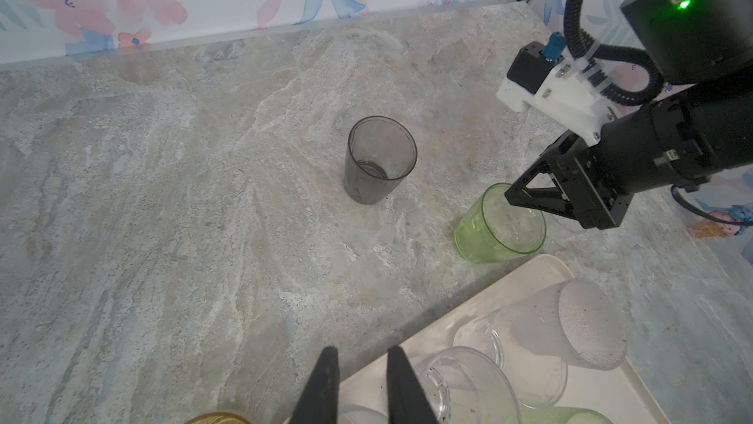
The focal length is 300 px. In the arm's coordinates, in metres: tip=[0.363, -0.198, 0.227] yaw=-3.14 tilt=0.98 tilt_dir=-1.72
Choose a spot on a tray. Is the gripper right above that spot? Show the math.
Tray: at (614, 393)
Spot straight below the gripper: (313, 365)
Gap right in the image ≈ 0.338 m
Gap up in the image ≈ -0.029 m
Image right, in the arm's axes = (cos(yaw), sin(yaw)) = (cos(-3.14), sin(-3.14)) = (-1.000, -0.002)
Image up, in the arm's axes = (-sin(yaw), cos(yaw)) = (0.002, -1.000)
Move = gap right · image right + gap up · image up = 0.338 · (-1.000, -0.002) + (-0.029) · (0.002, -1.000) = (-0.338, 0.028) m
Goal = tip + move = (0.363, -0.198) + (-0.338, 0.028) = (0.025, -0.170) m
Length of the move = √((-0.338)² + 0.028²) = 0.339 m
Lined up (within 0.02 m)? 0.339 ≥ 0.02, so no
